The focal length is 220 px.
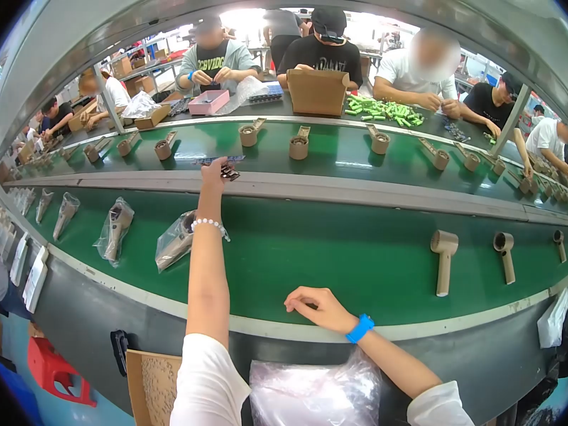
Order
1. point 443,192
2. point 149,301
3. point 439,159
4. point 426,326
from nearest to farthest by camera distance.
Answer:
point 426,326 → point 149,301 → point 443,192 → point 439,159

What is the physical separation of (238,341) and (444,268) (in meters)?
0.482

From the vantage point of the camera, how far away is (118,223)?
0.488 meters

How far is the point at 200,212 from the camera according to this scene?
1.333 feet

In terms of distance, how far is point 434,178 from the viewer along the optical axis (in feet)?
2.285

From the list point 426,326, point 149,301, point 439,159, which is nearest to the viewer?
point 426,326

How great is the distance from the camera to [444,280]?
14.66 inches

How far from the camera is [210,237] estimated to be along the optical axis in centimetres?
36.1

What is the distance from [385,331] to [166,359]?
0.444 meters

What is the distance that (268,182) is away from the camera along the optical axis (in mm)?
598

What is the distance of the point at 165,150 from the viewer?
0.714m

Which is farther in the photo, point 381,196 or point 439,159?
point 439,159

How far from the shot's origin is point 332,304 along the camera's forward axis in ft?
1.134

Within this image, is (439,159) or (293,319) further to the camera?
(439,159)

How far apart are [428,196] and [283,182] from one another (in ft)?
1.430

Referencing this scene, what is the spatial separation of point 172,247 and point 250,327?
248 millimetres

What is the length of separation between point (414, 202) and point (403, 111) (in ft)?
1.872

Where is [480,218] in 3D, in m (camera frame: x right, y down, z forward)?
(0.644, 0.020, 0.498)

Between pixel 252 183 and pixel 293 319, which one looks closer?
pixel 293 319

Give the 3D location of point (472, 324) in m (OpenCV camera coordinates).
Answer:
(0.439, 0.267, 0.315)

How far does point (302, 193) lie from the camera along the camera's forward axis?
57.5 cm

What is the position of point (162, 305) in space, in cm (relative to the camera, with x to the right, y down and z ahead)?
(-27.6, 20.9, 40.4)

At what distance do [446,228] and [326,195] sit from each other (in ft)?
1.184
